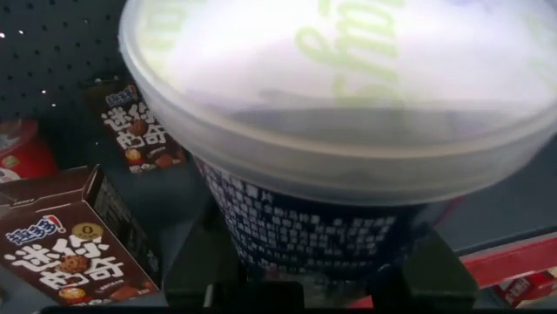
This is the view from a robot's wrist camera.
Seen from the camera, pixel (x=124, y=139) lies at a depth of 0.401 m.
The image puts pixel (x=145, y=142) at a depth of 0.412 m.
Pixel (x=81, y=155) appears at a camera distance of 0.445 m.
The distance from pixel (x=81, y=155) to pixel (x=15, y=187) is 0.251 m.
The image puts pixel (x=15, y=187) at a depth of 0.219 m.
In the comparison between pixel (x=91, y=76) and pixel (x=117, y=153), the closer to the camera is pixel (x=91, y=76).
